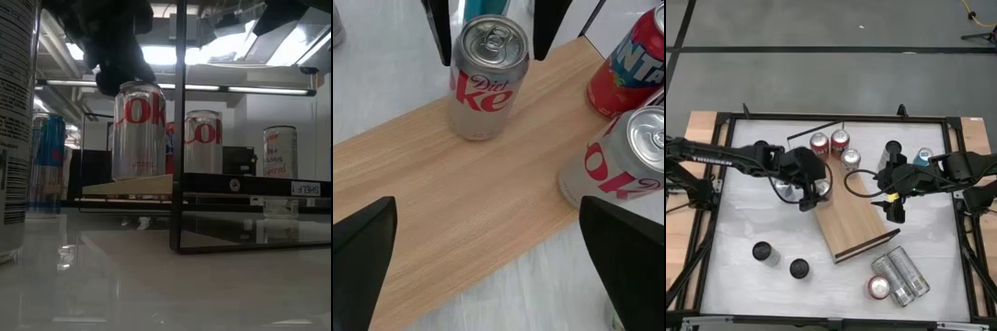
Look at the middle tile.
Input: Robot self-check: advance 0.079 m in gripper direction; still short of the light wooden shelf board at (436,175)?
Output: yep
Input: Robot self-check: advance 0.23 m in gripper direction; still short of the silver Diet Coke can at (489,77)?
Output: nope
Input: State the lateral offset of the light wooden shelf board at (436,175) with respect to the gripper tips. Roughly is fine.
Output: 4 cm left
